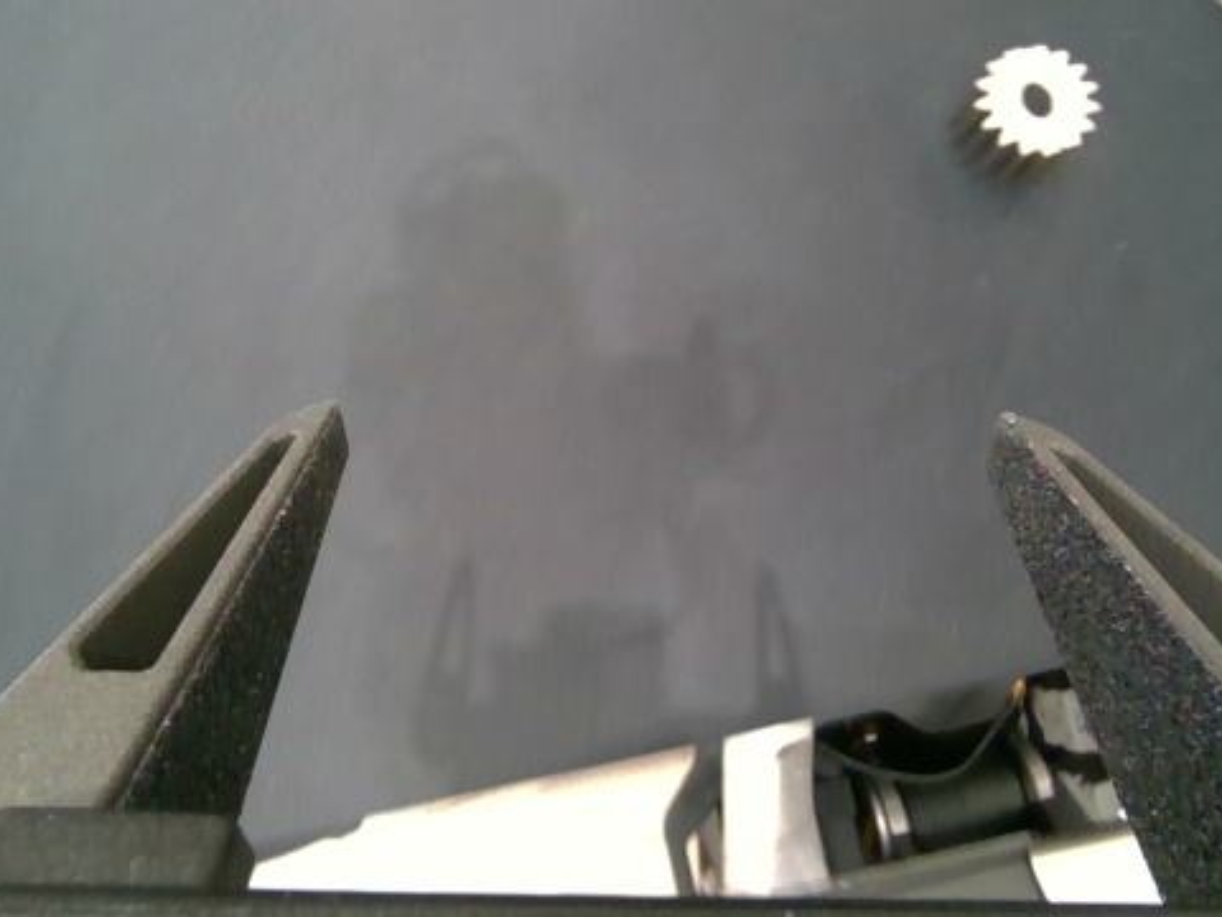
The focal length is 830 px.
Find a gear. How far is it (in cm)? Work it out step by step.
Position in the image: (1037, 105)
Edges: (976, 101), (1095, 101)
Span in the image = 1095 - 976 = 119 px
Actual span: about 4.4 cm
Depth = focal length * actual span / span in the image = 830 * 4.4 / 119 = 30.7 cm
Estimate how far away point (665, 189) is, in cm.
31.6
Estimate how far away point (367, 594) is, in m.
0.295
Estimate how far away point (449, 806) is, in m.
0.287
